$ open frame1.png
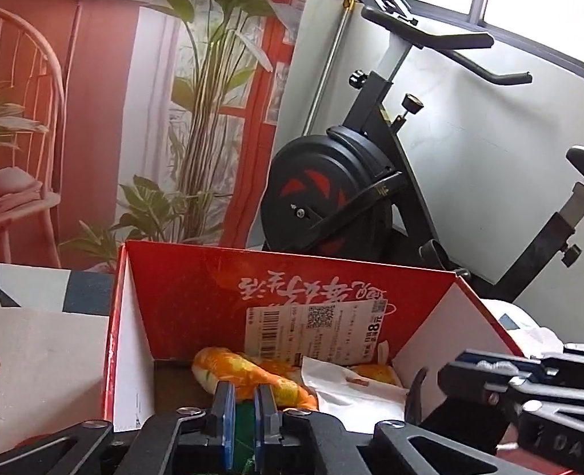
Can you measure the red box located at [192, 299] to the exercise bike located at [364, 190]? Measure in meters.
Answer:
0.847 meters.
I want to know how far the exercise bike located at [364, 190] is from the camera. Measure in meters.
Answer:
1.114 meters.
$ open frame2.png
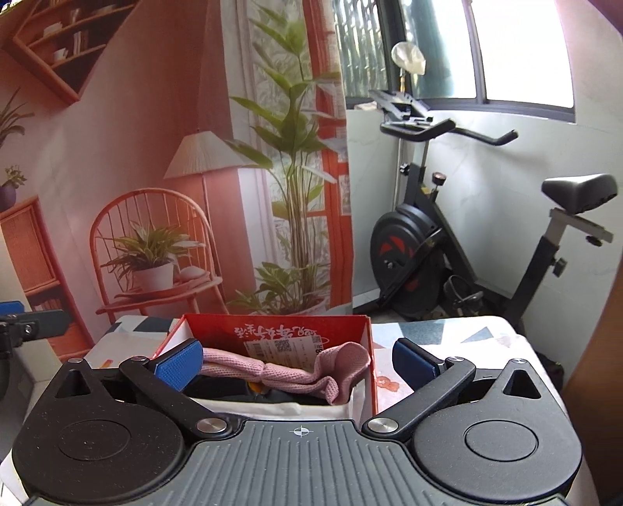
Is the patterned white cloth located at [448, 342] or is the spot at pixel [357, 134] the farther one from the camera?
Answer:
The spot at pixel [357, 134].
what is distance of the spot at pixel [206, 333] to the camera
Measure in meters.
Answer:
0.478 meters.
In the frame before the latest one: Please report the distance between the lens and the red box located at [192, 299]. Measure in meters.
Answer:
0.330 meters.
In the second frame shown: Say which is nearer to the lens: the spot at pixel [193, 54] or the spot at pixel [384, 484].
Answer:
The spot at pixel [384, 484].
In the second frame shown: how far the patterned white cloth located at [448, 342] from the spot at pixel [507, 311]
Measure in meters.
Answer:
0.420 meters.
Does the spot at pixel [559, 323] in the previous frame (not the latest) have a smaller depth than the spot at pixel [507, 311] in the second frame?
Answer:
No.
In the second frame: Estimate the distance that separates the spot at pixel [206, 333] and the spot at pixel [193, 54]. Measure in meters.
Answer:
0.779 meters.
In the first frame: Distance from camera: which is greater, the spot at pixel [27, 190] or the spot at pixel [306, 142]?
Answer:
The spot at pixel [306, 142].
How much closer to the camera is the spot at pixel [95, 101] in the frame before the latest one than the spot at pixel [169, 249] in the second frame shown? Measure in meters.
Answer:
0.203 meters.
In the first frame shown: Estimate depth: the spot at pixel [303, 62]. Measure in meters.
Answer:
1.377 meters.
